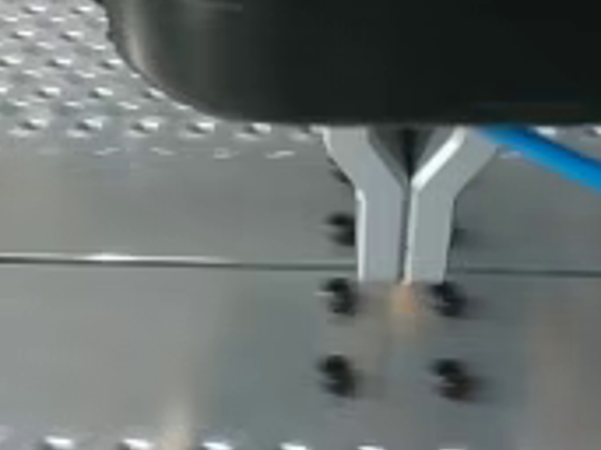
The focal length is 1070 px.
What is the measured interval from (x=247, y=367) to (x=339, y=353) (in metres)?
0.03

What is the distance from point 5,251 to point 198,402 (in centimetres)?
8.9

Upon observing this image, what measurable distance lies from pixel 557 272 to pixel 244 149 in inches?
4.54

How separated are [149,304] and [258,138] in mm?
84

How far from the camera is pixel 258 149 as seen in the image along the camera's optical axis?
36.7 cm

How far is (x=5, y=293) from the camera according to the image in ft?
1.04

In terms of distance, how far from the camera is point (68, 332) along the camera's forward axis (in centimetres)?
30.6

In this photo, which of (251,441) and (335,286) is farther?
(335,286)

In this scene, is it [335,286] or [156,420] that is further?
[335,286]

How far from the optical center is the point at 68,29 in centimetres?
43.2

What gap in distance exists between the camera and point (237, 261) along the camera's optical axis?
32.5cm

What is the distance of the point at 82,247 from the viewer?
0.33 metres

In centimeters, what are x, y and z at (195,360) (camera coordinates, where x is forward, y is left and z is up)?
(29.5, 2.9, -3.7)

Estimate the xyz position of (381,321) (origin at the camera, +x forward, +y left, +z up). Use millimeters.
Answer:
(303, -23, -28)

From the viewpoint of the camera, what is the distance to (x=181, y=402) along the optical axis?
284mm

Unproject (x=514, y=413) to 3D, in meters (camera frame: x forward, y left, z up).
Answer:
(0.278, -0.056, -0.049)

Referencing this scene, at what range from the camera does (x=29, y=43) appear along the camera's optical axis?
0.42 m

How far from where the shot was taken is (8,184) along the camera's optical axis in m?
0.36

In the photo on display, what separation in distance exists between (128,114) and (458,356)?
0.16 meters

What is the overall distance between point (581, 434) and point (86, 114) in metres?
0.21
